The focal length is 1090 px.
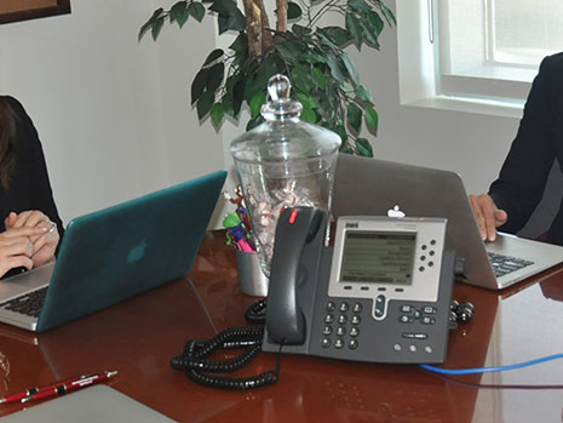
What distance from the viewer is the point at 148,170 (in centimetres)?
413

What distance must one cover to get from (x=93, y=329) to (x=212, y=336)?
0.73 feet

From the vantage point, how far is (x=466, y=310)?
179 centimetres

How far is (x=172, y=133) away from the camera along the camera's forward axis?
4.10 m

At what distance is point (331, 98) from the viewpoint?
124 inches

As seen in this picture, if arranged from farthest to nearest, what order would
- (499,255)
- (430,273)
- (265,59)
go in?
(265,59)
(499,255)
(430,273)

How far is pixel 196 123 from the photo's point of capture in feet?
13.1

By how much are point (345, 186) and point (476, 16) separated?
1809mm

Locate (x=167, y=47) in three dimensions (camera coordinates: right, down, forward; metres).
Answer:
(-0.41, -0.59, 3.96)

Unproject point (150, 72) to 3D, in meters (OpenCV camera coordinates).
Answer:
(-0.47, -0.51, 4.05)

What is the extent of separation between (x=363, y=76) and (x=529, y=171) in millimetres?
1339

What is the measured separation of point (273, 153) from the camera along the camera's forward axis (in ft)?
6.88

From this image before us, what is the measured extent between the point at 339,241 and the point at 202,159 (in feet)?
7.71

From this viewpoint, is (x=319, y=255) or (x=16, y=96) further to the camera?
(x=16, y=96)

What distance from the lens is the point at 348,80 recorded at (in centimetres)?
320

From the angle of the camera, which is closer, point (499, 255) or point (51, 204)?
point (499, 255)

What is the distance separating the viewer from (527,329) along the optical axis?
175 centimetres

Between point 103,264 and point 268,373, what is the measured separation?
16.6 inches

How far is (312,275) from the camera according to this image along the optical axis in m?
1.69

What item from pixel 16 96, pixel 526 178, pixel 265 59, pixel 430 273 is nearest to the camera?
pixel 430 273

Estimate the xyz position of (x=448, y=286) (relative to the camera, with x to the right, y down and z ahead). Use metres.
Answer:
(0.25, 0.11, 1.63)

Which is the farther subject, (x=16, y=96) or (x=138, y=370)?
(x=16, y=96)

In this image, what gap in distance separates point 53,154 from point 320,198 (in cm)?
200
